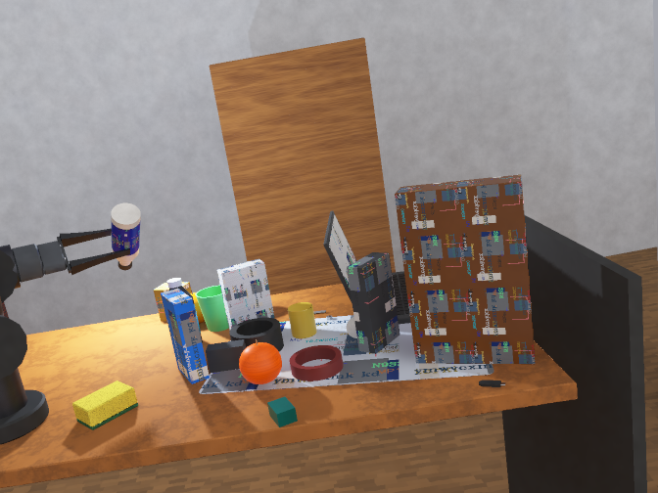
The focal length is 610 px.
- 50 cm — is the bottle located at 125,232 closer than that to the camera? Yes or no?
- no
- I want to know how far the cylinder located at 302,320 is from the camera. (in centimetres) Round it.
- The cylinder located at 302,320 is at a depth of 126 cm.
- Has point 367,339 got more than 50 cm of space between it and the camera? Yes or no?
- yes
- quick check: point 236,337 or the box located at 467,271 closer to cam?
- Of point 236,337 and the box located at 467,271, the one in front from the camera's view is the box located at 467,271.
- How far from the camera would you say point 3,377 is in centimetres? Round it.
- Point 3,377 appears at a camera distance of 101 cm.
- Guess how far point 480,299 is from the lens. (in centimetres) Round it.
- In camera coordinates, point 480,299 has a depth of 103 cm.
- From the camera's point of view, how much farther is point 403,300 than point 362,283 in centimetres? Round it.
- The depth gap between point 362,283 and the farther point 403,300 is 24 cm.
